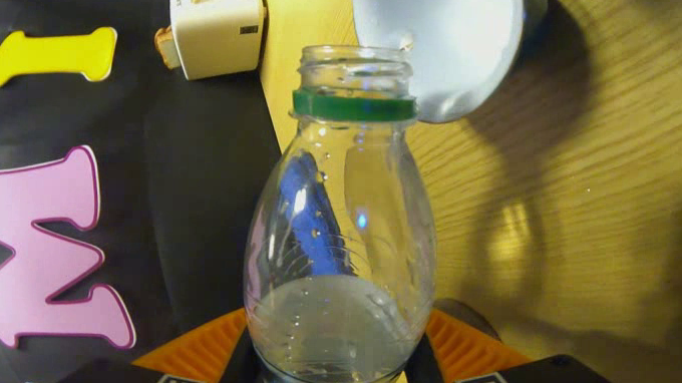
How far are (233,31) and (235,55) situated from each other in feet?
0.22

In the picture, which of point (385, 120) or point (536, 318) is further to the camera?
point (536, 318)

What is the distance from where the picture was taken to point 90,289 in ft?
1.07

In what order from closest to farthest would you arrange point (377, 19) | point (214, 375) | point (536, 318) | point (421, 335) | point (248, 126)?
point (214, 375), point (421, 335), point (377, 19), point (536, 318), point (248, 126)

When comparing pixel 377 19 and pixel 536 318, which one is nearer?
pixel 377 19

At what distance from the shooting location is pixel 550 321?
0.455 ft

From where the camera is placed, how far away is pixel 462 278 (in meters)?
0.20

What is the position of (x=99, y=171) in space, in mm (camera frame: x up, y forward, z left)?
(22, 380, 359)

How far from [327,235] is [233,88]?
0.53 meters

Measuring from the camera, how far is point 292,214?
3.06 inches

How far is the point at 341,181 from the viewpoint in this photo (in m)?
0.07

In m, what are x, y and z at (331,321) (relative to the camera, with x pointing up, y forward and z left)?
(-0.040, 0.081, 0.002)

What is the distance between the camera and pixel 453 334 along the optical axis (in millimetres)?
100

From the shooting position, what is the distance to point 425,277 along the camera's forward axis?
87 millimetres

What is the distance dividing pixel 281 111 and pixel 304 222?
1.406 feet

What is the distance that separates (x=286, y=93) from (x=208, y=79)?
0.19m

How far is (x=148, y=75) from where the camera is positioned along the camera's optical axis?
0.46 meters

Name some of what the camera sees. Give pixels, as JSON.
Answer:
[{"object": "ribbed clear plastic water bottle", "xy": [338, 265]}]
